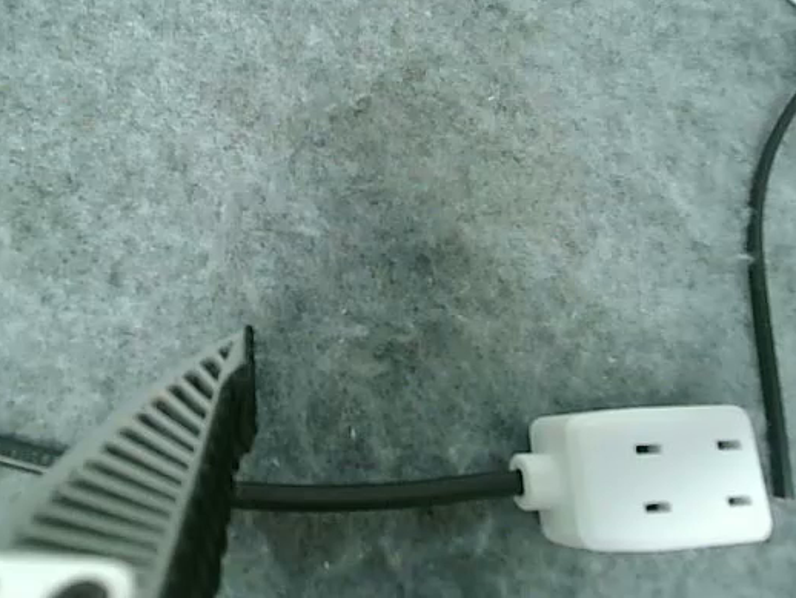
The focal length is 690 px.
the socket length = 5.6 centimeters
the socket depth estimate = 15.0 centimeters
